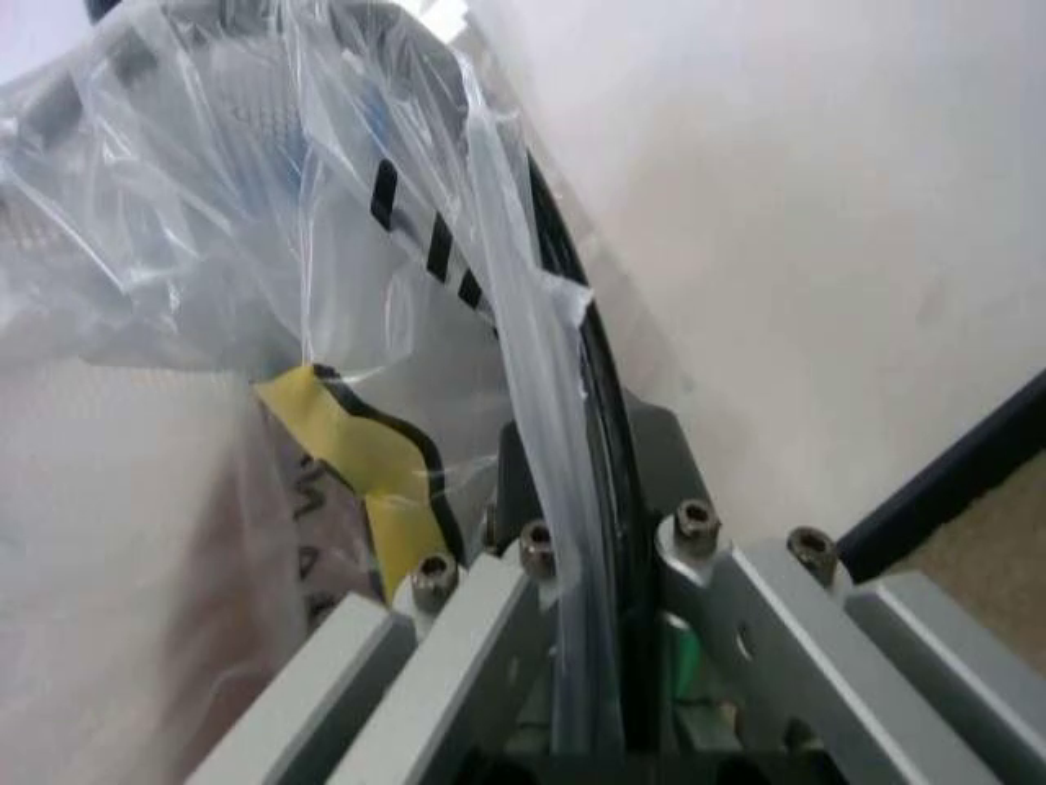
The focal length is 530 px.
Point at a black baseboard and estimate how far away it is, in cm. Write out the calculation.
Pixel: (983, 458)
Edges: (937, 460), (970, 500)
Span in the image = sqrt((970 - 937)**2 + (500 - 460)**2) = 52 px
Physical span ~ 4.4 cm
Distance from the camera = focal length * physical span / span in the image = 530 * 4.4 / 52 = 44.8 cm
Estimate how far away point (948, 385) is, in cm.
42.2
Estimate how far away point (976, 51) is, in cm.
34.7
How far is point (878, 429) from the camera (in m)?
0.430
